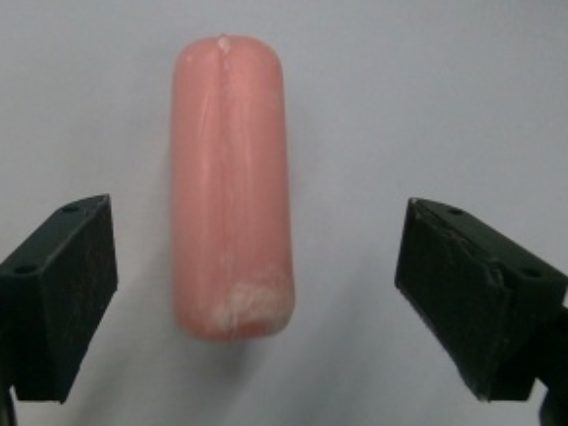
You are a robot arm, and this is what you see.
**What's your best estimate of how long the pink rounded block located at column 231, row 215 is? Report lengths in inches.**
3.1 inches

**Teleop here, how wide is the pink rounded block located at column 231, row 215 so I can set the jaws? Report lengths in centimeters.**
2.9 centimeters

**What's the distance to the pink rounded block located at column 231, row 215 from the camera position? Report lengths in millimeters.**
100 millimeters

